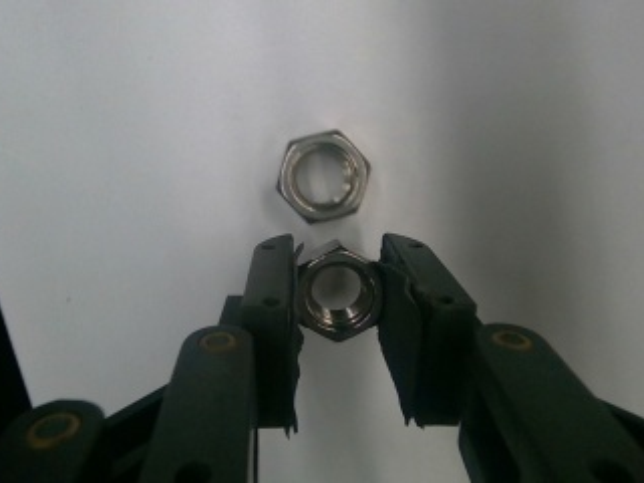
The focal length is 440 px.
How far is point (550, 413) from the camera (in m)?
0.053
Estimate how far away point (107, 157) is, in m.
0.113
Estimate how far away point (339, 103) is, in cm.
11.2
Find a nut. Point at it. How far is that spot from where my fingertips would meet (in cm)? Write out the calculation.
Where the fingertips would meet: pixel (333, 266), depth ≈ 11.2 cm
Nut: pixel (331, 141), depth ≈ 10.6 cm
Forward = object depth - fingertip depth = 10.6 - 11.2 = -0.6 cm
Right of the fingertips ≈ -0.1 cm
Down from the fingertips ≈ -3.1 cm
Distance = √(forward² + right² + down²) = √((-0.6)² + (-0.1)² + (-3.1)²) = 3.2 cm
